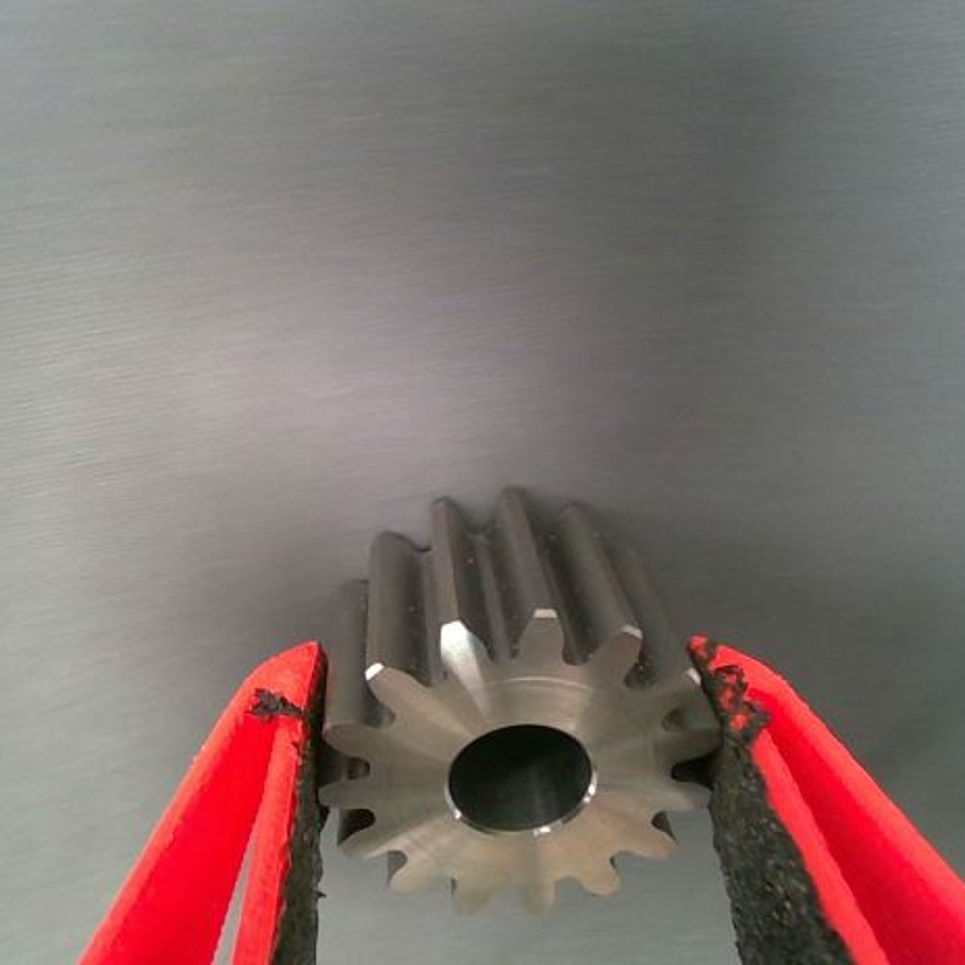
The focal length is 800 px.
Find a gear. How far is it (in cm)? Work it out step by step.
Position in the image: (520, 766)
Edge pixels: (329, 690), (709, 712)
Size in the image = sqrt((709 - 329)^2 + (712 - 690)^2) = 381 px
Real size: about 3.9 cm
Distance = focal length * real size / size in the image = 800 * 3.9 / 381 = 8.2 cm
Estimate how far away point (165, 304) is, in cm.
8.5
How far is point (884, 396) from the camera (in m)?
0.10
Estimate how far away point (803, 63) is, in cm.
8.1
